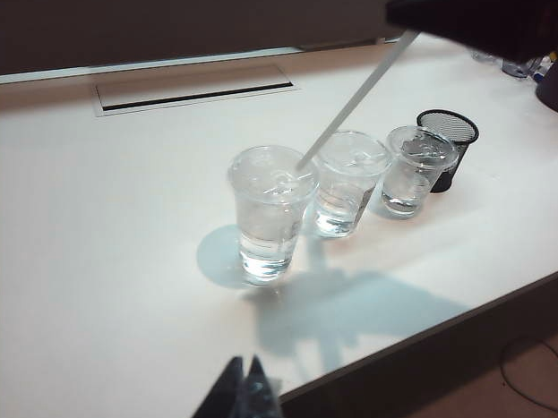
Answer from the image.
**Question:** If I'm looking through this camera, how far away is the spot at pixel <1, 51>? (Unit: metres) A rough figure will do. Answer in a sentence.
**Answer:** From the viewpoint of this photo, the spot at pixel <1, 51> is 0.71 metres away.

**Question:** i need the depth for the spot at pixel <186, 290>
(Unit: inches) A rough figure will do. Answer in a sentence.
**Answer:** The z-distance from the camera to the spot at pixel <186, 290> is 19 inches.

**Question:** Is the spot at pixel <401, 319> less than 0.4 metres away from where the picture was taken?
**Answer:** no

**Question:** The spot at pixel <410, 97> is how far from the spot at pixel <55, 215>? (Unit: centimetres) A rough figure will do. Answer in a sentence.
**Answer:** The actual distance between the spot at pixel <55, 215> and the spot at pixel <410, 97> is close to 71 centimetres.

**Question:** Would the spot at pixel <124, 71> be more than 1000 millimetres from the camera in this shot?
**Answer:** no

